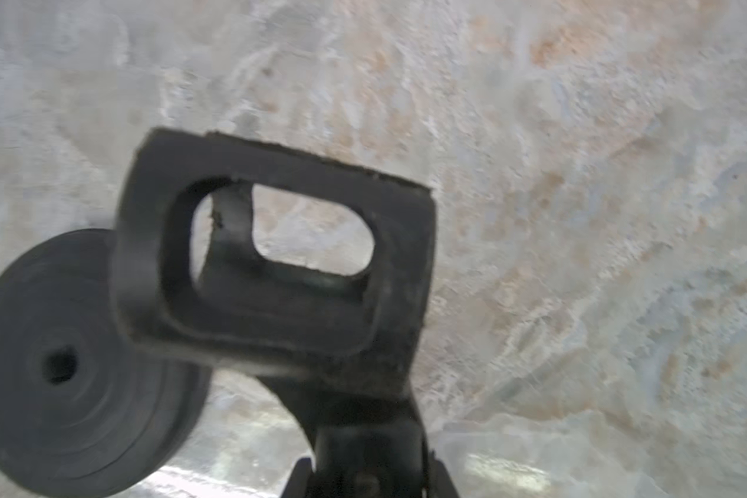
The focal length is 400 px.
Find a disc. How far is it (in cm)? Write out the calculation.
Position in the image: (84, 410)
Endpoints: (1, 275), (143, 477)
Span in pixels = √((143 − 1)² + (477 − 275)²) = 247 px
Actual span ≈ 11.8 cm
Distance from the camera = focal length × actual span / span in pixels = 400 × 11.8 / 247 = 19.1 cm
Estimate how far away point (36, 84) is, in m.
0.213
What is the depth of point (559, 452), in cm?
17.5
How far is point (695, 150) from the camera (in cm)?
18.5
